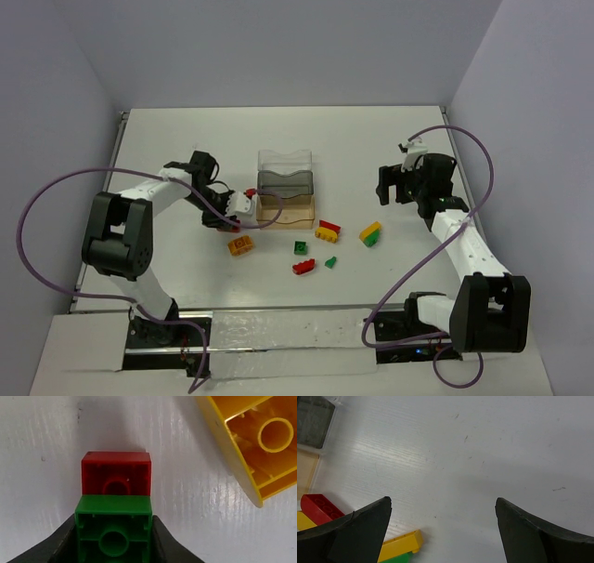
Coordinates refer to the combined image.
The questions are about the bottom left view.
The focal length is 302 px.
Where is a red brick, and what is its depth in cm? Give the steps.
Location: (116, 474)
Edges: (82, 473), (150, 473)
Size in pixels = 150 - 82 = 68 px
Physical size ≈ 3.1 cm
Depth = focal length * physical size / size in pixels = 302 * 3.1 / 68 = 13.8 cm
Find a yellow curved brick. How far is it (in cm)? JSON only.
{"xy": [265, 433], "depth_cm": 12.0}
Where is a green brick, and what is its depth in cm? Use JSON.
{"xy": [114, 559], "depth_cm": 12.5}
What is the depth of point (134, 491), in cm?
14.1
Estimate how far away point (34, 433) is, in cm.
15.5
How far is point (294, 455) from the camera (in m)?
0.119
